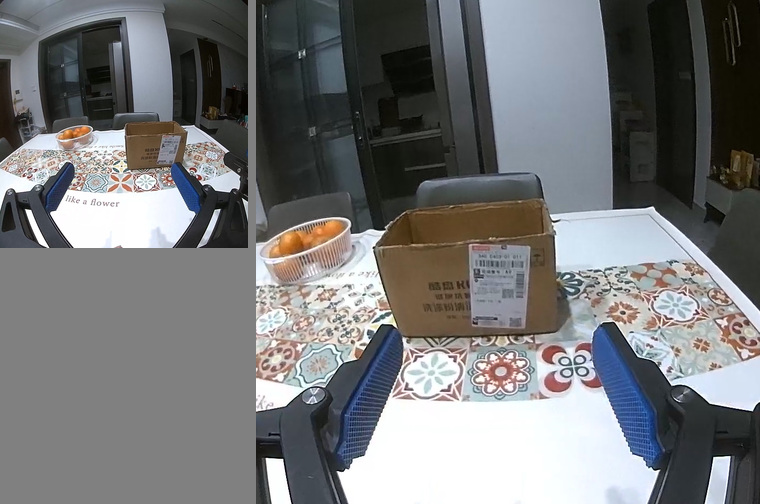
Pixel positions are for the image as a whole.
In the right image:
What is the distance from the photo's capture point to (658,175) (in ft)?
11.116

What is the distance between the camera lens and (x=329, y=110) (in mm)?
1572

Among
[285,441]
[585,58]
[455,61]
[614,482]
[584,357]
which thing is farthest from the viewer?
[455,61]

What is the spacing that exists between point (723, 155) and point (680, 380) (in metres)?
2.573

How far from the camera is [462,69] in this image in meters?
1.504

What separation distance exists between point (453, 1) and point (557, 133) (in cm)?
91.4

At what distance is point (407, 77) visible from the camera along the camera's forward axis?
3252mm

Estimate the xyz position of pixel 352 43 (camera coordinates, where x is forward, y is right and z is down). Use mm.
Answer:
(1383, -832, -1120)

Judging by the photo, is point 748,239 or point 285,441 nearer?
point 285,441

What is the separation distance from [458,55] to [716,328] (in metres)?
1.655

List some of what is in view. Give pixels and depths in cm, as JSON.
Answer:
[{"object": "open brown cardboard box", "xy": [470, 282], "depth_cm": 41.2}]

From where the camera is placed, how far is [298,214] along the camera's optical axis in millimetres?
910

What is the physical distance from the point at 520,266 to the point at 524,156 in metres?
1.270

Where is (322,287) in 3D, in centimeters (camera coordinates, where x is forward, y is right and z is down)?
(62.0, -39.0, 7.8)

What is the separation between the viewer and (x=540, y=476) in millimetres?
259

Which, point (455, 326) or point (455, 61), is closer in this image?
point (455, 326)

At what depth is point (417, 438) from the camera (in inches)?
12.01

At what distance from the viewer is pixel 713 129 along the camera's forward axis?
6.917 ft
